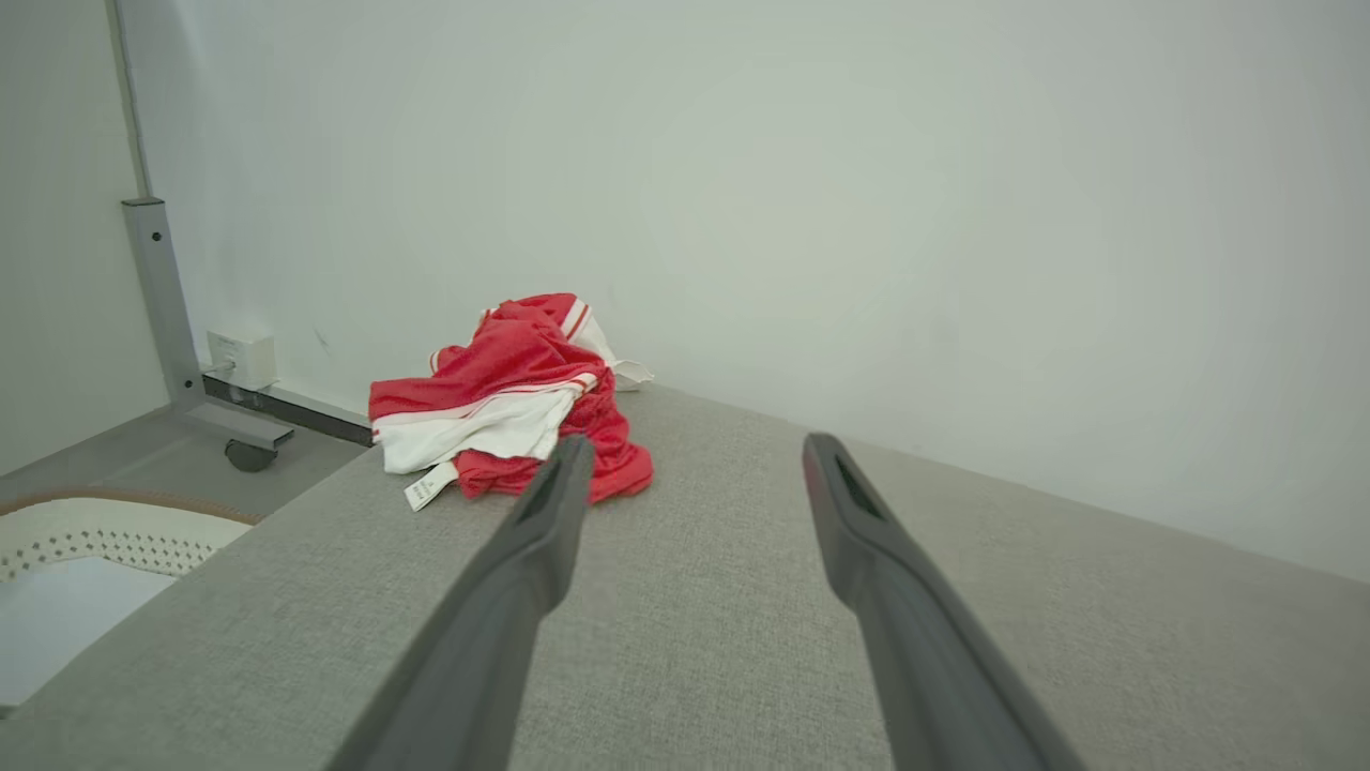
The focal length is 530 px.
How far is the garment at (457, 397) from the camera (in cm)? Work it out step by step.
True size ≈ 16.1 cm
Edges: (370, 397), (613, 397)
Size in pixels = 613 − 370 = 243 px
Distance from the camera = focal length × true size / size in pixels = 530 × 16.1 / 243 = 35.1 cm
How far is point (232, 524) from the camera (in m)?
0.516
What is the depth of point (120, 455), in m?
0.708
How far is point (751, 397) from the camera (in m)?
0.683
